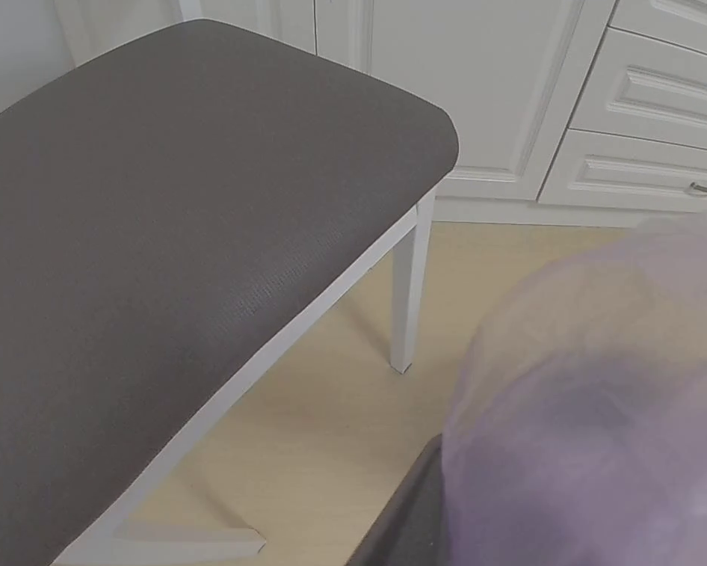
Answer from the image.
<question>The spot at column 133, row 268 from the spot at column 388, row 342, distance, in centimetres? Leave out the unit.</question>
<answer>48.4</answer>
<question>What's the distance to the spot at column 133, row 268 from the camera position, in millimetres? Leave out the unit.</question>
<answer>185</answer>
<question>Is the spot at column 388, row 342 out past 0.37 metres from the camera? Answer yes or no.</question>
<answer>yes</answer>
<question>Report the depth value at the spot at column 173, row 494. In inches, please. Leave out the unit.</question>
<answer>20.7</answer>
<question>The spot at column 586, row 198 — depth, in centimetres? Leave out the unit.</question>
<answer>66.0</answer>
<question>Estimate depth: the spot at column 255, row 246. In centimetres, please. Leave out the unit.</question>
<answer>18.6</answer>
